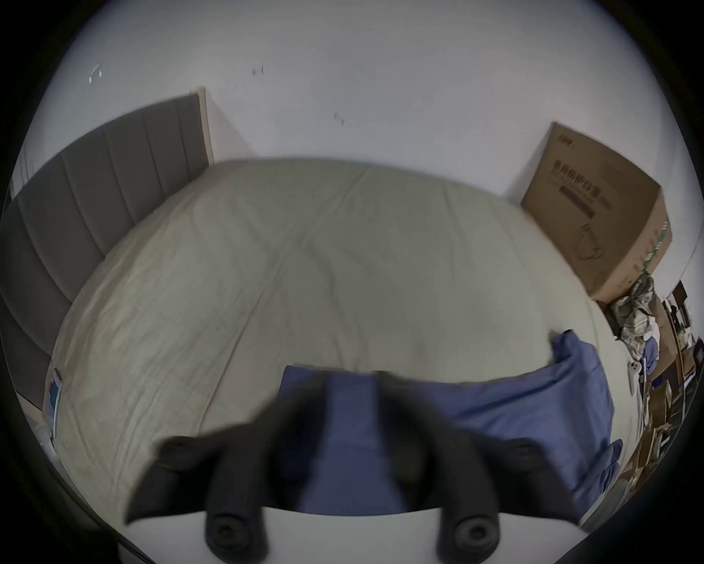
The spot at column 322, row 237 — depth?
Options: 710 millimetres | 375 millimetres | 104 millimetres | 198 millimetres
=> 375 millimetres
From the camera's viewpoint, is the spot at column 498, row 143 closer in than the spot at column 303, row 307?
Options: No | Yes
=> No
camera to the spot at column 463, row 200 distance pls
Options: 602 millimetres | 1120 millimetres | 323 millimetres | 2085 millimetres
=> 602 millimetres
Tell me whether the spot at column 526, row 266 is closer to the camera than the spot at column 231, row 146.
Options: Yes | No
=> Yes
What depth would a depth sensor at the camera report for the spot at column 492, row 260?
Options: 394 millimetres | 191 millimetres
=> 394 millimetres
